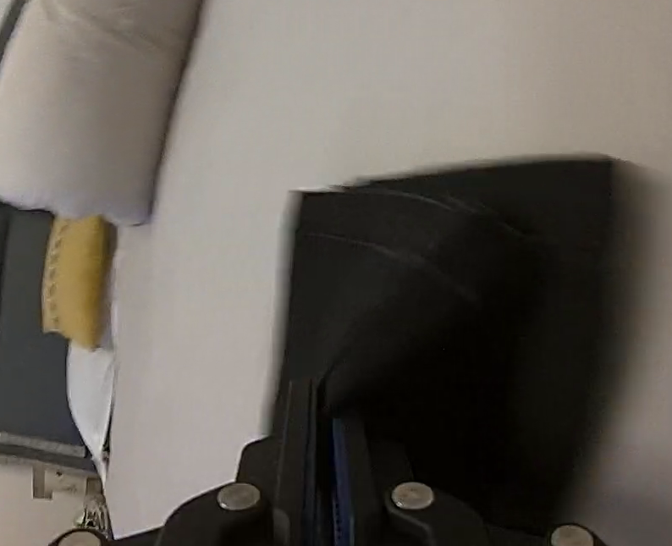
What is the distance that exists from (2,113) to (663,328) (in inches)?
42.67

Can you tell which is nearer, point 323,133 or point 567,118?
point 567,118

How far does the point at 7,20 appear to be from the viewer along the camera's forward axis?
1.645 metres

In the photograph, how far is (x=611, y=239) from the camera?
0.402ft

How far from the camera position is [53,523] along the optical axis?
182.4 centimetres

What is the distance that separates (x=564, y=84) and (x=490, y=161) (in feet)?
0.133

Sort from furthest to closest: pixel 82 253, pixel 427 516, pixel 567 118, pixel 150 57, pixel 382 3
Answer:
pixel 82 253, pixel 150 57, pixel 382 3, pixel 567 118, pixel 427 516

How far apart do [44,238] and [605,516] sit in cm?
199.2

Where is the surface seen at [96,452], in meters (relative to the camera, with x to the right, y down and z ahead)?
(-0.732, 0.561, 1.426)

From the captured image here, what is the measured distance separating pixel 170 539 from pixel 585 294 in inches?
4.27

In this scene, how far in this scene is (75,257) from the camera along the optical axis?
1.403m

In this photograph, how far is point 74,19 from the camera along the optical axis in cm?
78.9

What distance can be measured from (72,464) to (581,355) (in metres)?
2.110

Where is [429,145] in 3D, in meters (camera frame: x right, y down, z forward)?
(0.040, -0.054, 0.214)

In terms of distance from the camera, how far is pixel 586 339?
120 mm

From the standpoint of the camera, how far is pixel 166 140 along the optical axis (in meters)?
0.968

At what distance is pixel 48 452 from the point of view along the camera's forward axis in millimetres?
1728

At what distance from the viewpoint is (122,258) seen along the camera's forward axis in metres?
1.449

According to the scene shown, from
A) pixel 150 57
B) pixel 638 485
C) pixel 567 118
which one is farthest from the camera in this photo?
pixel 150 57

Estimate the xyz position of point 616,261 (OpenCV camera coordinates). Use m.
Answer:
(0.075, -0.003, 0.125)

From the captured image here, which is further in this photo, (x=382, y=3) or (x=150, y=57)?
(x=150, y=57)

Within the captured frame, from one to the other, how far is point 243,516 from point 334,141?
254 mm
